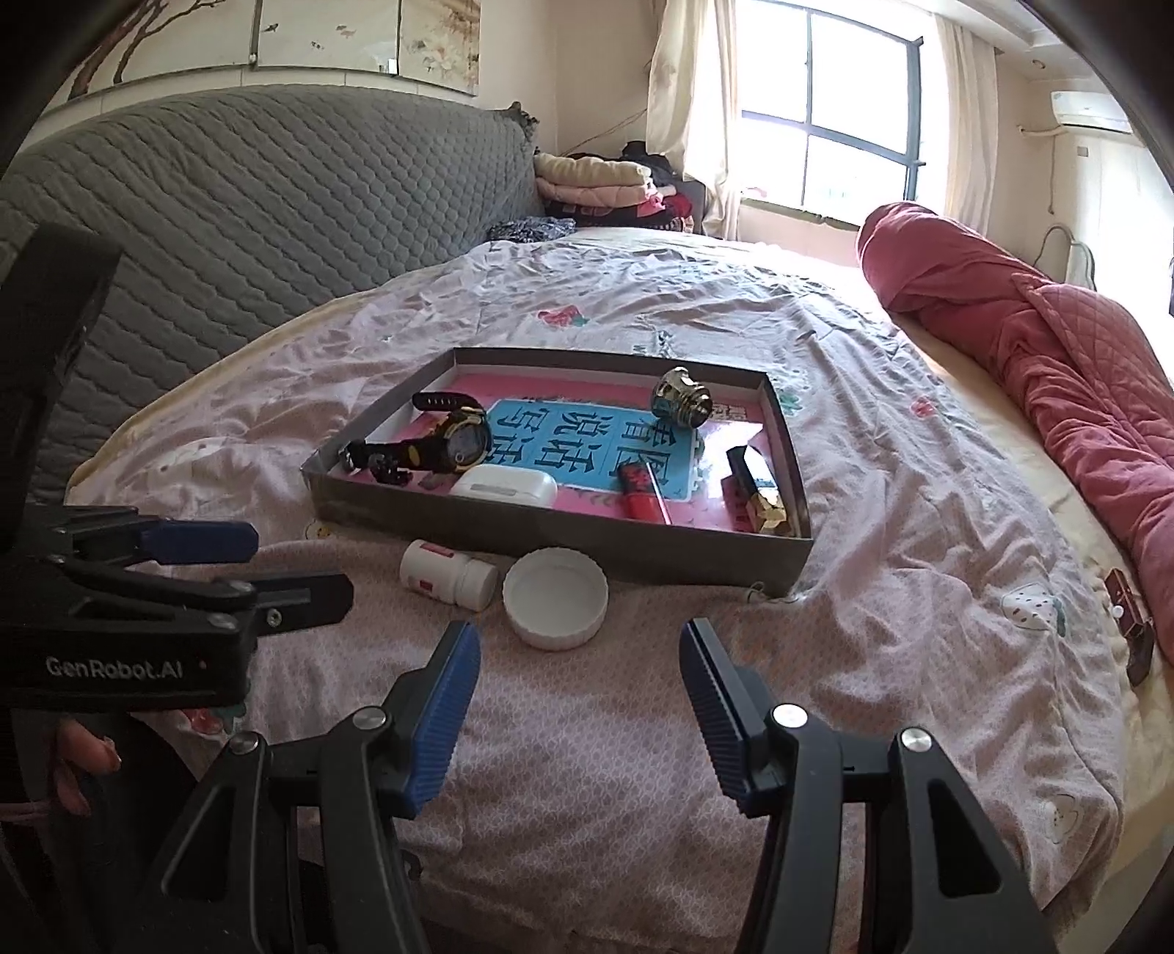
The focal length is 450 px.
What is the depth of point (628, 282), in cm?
68.1
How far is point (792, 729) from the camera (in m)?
0.069
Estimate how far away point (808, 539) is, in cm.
19.5
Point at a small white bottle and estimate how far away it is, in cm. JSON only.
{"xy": [434, 571], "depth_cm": 21.7}
